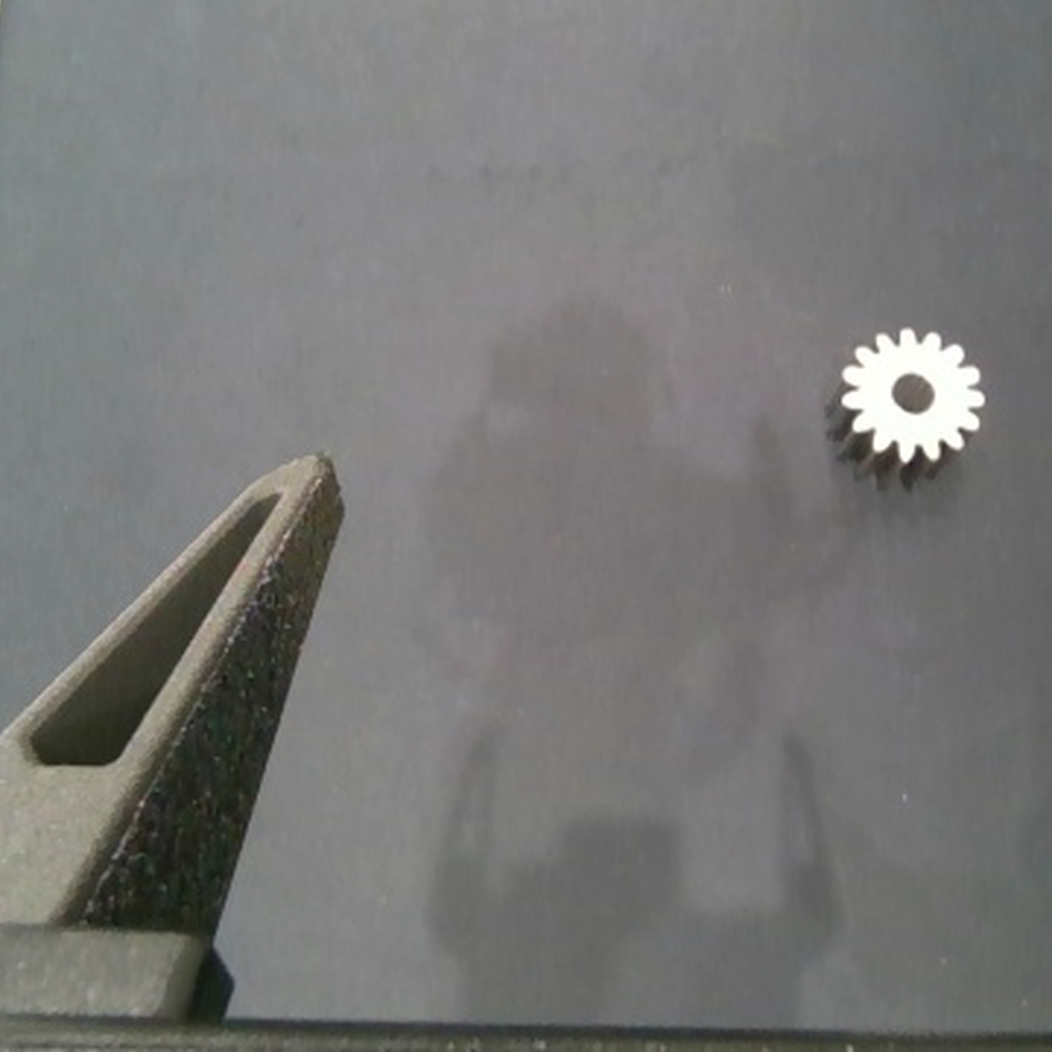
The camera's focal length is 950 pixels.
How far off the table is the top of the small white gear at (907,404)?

3.2 cm

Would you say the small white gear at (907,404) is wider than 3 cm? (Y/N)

Y

